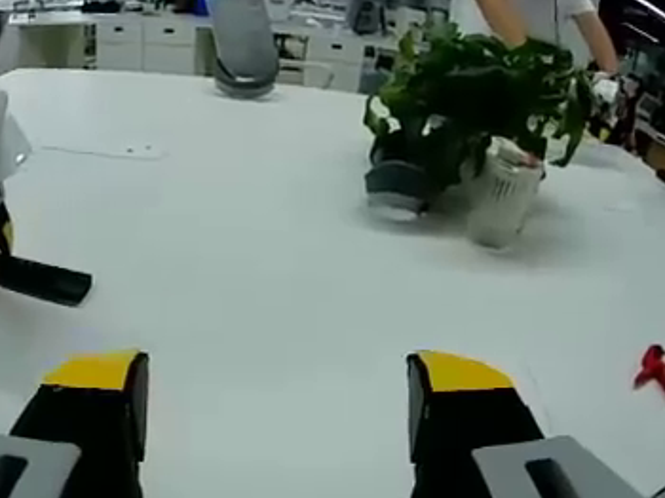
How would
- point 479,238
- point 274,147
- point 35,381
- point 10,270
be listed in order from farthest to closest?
point 274,147, point 479,238, point 10,270, point 35,381

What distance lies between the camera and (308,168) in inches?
26.00

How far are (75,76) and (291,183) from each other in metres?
0.864

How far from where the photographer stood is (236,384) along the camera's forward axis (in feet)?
1.012

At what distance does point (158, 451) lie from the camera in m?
0.242

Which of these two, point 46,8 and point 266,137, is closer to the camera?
point 266,137

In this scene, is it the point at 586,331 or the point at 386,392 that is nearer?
the point at 386,392

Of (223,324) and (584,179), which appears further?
(584,179)

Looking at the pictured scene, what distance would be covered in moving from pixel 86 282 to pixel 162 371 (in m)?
0.130

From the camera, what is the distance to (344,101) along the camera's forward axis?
3.457ft

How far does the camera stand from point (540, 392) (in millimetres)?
344

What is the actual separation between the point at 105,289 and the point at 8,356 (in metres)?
0.125

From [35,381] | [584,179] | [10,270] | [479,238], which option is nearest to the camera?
[35,381]

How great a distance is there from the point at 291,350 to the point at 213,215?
23.0 cm

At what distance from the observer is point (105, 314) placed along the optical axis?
0.328 m

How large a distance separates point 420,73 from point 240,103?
0.499 meters

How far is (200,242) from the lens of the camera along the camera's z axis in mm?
448

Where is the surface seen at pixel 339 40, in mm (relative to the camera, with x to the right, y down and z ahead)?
(73, -1378, 2423)

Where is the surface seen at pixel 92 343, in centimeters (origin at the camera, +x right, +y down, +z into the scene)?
(-20.3, 9.1, 29.9)

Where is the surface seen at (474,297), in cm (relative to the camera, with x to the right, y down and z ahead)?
(16.7, 6.2, 45.4)

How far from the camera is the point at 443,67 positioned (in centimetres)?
52.2

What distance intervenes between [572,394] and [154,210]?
53.8 cm

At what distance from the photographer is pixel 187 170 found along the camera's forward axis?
0.582 m
